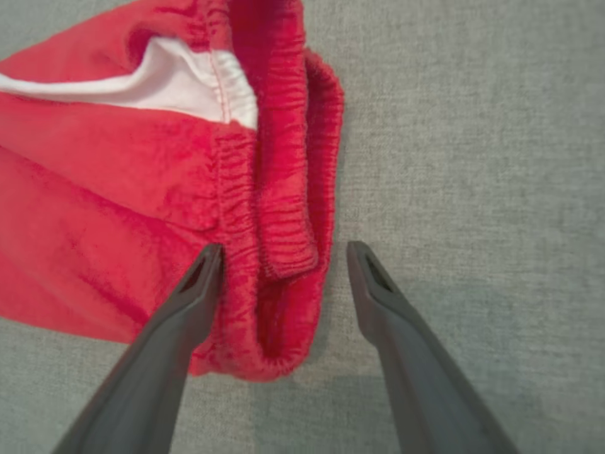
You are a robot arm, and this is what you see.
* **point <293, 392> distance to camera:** 11.1 cm.
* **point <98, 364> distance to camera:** 13.1 cm.
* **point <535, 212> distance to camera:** 10.3 cm.
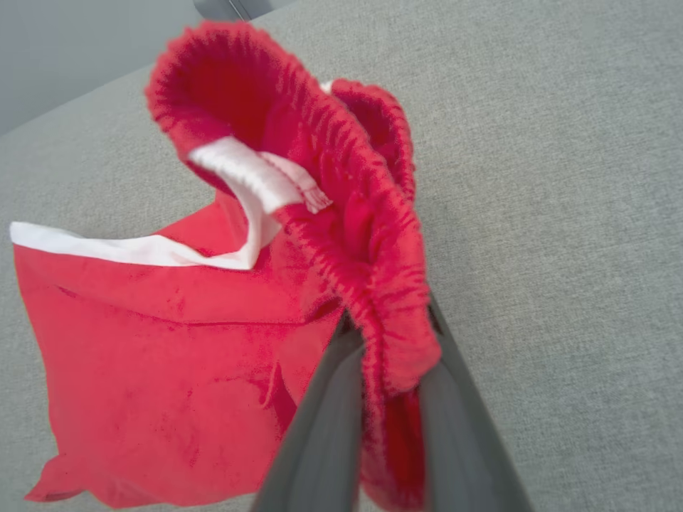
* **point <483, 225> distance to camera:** 17.2 cm.
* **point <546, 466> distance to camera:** 13.9 cm.
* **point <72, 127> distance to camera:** 31.4 cm.
